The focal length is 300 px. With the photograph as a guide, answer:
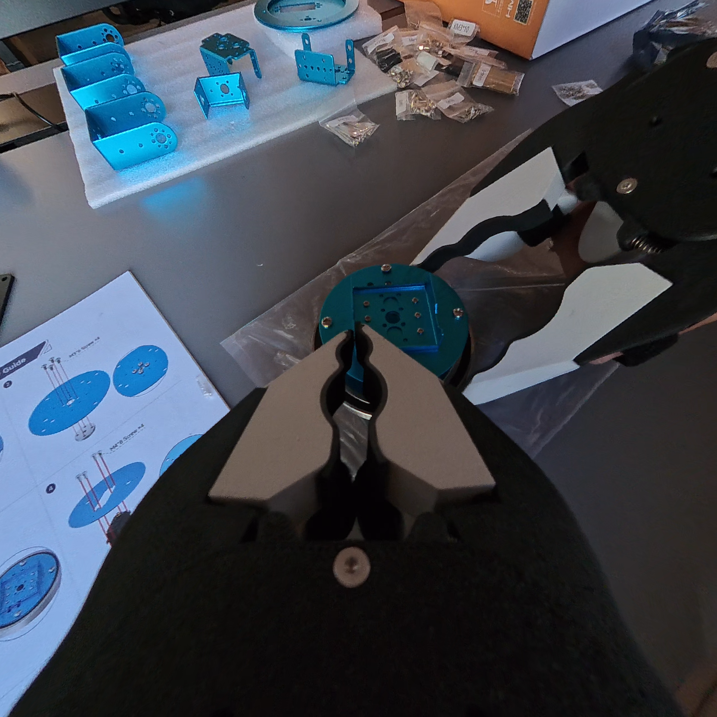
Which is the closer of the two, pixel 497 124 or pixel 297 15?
pixel 497 124

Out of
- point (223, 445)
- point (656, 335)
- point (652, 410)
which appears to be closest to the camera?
point (223, 445)

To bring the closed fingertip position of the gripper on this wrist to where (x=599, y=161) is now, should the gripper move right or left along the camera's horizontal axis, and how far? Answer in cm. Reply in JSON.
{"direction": "right", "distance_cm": 9.8}

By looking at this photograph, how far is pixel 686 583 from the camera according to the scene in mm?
136

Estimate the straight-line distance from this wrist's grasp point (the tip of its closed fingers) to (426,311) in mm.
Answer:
41

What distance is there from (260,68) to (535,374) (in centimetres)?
42.8

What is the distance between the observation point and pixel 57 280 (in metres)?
0.233

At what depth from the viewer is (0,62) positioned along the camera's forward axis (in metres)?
1.347

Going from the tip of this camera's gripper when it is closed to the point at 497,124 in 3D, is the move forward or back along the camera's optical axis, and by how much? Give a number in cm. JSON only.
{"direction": "forward", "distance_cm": 12.2}

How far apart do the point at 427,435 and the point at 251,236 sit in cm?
22.4

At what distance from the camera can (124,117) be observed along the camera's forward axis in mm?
289

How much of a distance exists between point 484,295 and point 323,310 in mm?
111

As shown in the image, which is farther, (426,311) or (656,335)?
(426,311)

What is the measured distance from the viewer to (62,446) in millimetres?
180

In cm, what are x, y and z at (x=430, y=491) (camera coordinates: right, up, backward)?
(1.6, -2.9, -6.6)

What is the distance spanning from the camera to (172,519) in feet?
0.197

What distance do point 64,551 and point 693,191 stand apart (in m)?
0.315

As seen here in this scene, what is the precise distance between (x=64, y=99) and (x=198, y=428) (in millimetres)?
433

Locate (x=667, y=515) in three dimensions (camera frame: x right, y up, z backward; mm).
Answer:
(151, -77, -147)

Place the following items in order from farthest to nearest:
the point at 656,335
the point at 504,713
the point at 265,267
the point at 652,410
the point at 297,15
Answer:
1. the point at 297,15
2. the point at 265,267
3. the point at 652,410
4. the point at 656,335
5. the point at 504,713

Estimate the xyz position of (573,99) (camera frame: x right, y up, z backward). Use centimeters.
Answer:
(20.0, 24.2, -28.1)

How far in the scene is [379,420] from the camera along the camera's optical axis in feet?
0.273

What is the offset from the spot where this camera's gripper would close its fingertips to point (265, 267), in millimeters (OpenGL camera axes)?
(-70, 54, -74)

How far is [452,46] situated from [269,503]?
46.5 centimetres

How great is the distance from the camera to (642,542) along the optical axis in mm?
143

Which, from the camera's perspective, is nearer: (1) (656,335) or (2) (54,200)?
(1) (656,335)

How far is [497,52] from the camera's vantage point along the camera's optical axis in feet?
1.037
